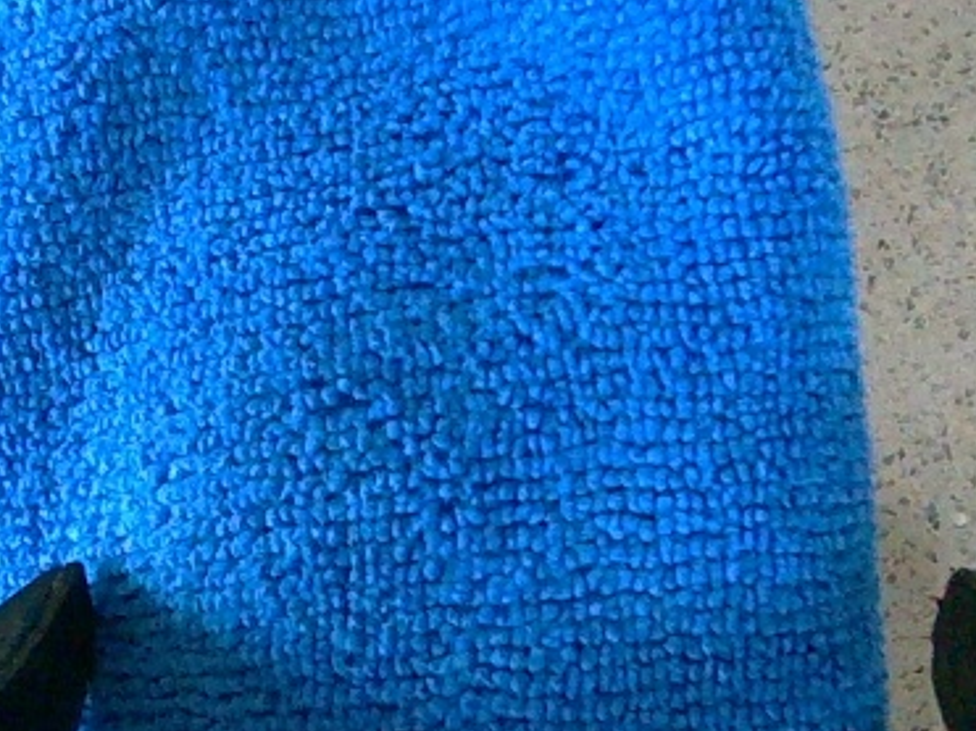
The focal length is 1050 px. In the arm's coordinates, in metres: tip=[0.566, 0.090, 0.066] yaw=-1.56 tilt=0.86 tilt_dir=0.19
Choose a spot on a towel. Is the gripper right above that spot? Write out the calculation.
Towel: at (385, 269)
Where the gripper would land: (498, 610)
Error right in the image ≈ -0.009 m
Error up in the image ≈ 0.028 m
Image right, in the arm's axes = (cos(yaw), sin(yaw)) = (cos(-1.56), sin(-1.56)) = (0.011, -1.000)
Image up, in the arm's axes = (-sin(yaw), cos(yaw)) = (1.000, 0.011)
Move = error right · image right + error up · image up = -0.009 · (0.011, -1.000) + 0.028 · (1.000, 0.011) = (0.028, 0.009) m
Goal = tip + move = (0.566, 0.090) + (0.028, 0.009) = (0.594, 0.099) m
Length of the move = √(0.028² + 0.009²) = 0.029 m
Lined up (within 0.02 m)? 0.029 ≥ 0.02, so no
